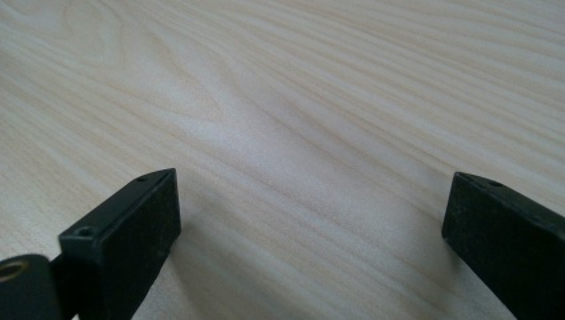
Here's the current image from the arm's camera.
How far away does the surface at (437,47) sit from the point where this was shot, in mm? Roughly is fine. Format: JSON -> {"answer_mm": 138}
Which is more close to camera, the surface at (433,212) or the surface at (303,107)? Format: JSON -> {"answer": "surface at (433,212)"}
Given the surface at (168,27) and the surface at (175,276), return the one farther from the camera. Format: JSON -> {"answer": "surface at (168,27)"}
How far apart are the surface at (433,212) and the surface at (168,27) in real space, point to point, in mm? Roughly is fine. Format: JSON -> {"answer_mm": 148}
